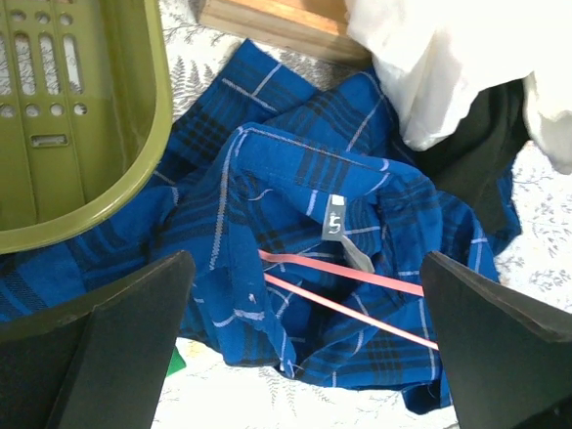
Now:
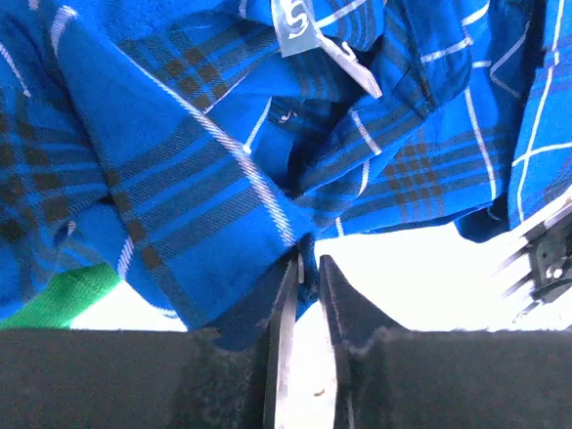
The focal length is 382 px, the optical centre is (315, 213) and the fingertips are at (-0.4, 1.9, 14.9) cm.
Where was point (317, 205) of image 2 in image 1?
[326, 358]
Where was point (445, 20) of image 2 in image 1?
[415, 256]
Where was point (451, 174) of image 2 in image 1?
[407, 355]
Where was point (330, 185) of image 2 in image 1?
[338, 343]
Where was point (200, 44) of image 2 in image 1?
[276, 229]
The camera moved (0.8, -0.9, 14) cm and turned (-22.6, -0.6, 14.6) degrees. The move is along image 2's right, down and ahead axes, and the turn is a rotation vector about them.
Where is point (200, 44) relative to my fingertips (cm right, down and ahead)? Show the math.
In image 1: (276, 229)
Lens distortion: small
Without the rotation = (276, 229) rotated by (22.6, 0.6, -14.6) degrees = (263, 84)
Shift in x = 263 - 200 = 63 px
Pixels from centre = 263 - 315 = -52 px
Depth = (focal length × move right - pixels from centre × move ahead) / shift = (382 × 0.8 - (-52) × 14) / 63 = (305.6 - (-728)) / 63 = 1033.6 / 63 = 16.4 cm
Right of the camera = (x - centre x) × depth / focal length = (200 - 315) × 16.4 / 382 = -4.9 cm
Down from the camera = (y - centre y) × depth / focal length = (44 - 213) × 16.4 / 382 = -7.3 cm
From the fingertips = (right, down, depth) - fingertips = (-4.9, -7.3, 16.4) - (-0.4, 1.9, 14.9) = (-4.5, -9.2, 1.5) cm
Between the fingers? no
